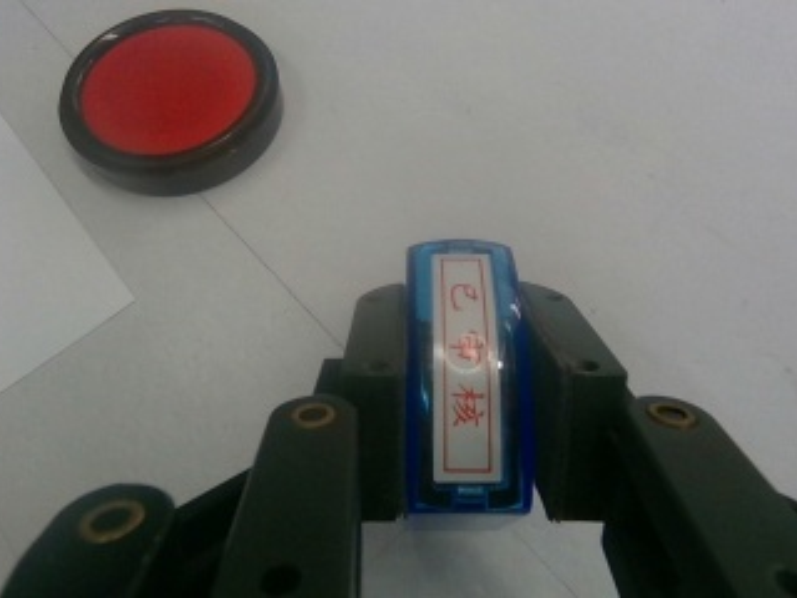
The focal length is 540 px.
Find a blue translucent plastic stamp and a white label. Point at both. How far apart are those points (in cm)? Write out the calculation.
Blue translucent plastic stamp: at (466, 367), depth ~ 8.7 cm
White label: at (466, 399), depth ~ 8.6 cm
Offset in the image plane ~ 0.5 cm
Depth offset = 8.7 - 8.6 = 0.1 cm
Straight-line distance = sqrt(offset in the image plane**2 + depth offset**2) = sqrt(0.5**2 + 0.1**2) = 0.5 cm
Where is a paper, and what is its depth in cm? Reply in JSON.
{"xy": [1, 285], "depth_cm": 15.8}
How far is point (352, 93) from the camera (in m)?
0.188
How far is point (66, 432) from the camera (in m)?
0.142
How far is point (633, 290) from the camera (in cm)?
15.9
